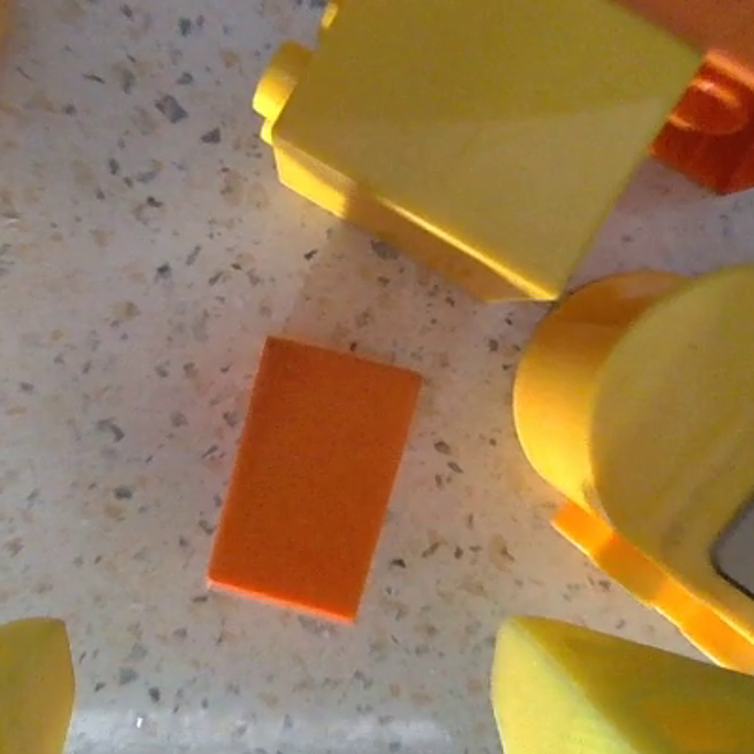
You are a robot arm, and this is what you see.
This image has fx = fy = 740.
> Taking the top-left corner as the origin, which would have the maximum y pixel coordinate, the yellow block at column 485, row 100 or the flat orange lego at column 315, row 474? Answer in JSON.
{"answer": "the flat orange lego"}
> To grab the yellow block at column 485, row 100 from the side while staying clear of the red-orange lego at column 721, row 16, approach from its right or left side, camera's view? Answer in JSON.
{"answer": "left"}
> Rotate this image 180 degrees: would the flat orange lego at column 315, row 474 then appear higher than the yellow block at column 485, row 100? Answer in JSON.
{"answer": "yes"}
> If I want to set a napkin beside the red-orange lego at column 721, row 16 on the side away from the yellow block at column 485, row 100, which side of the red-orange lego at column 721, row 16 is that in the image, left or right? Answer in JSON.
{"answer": "right"}
